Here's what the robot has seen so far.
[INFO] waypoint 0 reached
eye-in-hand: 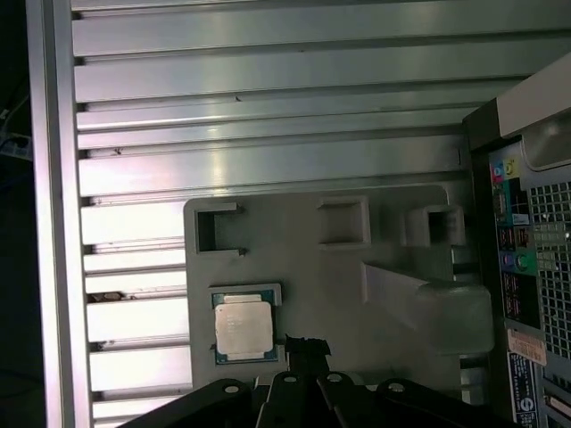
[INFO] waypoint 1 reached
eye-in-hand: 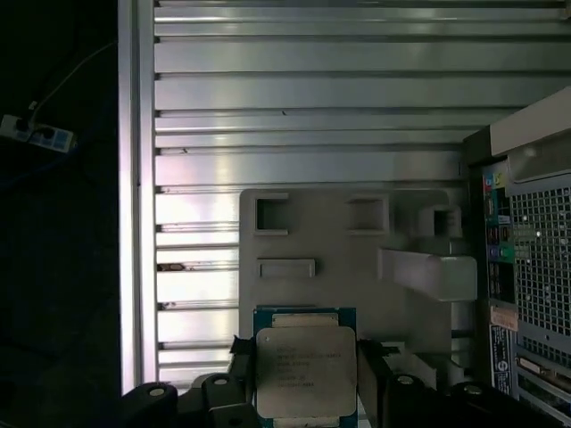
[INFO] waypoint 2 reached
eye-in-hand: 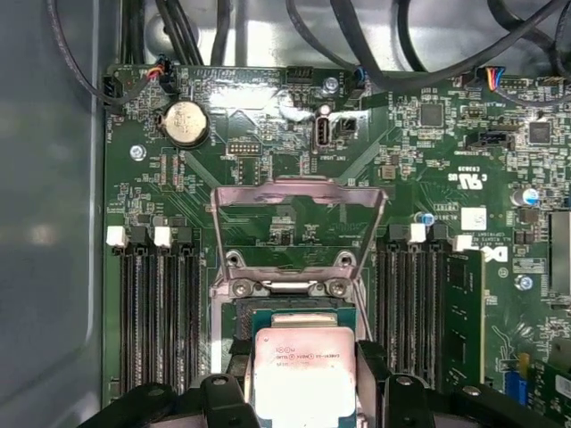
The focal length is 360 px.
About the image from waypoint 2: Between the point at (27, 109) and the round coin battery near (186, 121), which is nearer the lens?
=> the point at (27, 109)
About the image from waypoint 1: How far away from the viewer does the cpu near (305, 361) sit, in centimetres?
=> approx. 14.8 centimeters
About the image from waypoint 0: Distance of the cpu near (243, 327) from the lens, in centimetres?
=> approx. 26.9 centimeters
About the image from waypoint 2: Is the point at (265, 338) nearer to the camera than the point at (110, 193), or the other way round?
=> the point at (265, 338)
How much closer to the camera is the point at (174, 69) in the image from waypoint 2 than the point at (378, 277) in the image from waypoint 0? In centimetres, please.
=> 8.0 centimeters
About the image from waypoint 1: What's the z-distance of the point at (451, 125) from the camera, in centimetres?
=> approx. 37.6 centimeters
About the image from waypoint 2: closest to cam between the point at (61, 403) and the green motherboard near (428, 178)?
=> the point at (61, 403)
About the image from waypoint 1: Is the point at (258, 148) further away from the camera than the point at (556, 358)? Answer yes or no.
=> yes
